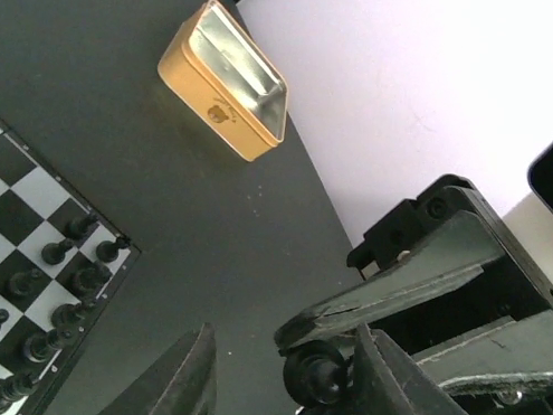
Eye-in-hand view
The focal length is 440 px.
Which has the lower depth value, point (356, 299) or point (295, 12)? point (356, 299)
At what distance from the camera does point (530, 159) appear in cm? about 68.6 cm
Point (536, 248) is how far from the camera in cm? about 17.1 cm
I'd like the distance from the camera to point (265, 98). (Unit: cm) about 73.2 cm
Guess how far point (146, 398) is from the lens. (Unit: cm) about 6.2 cm
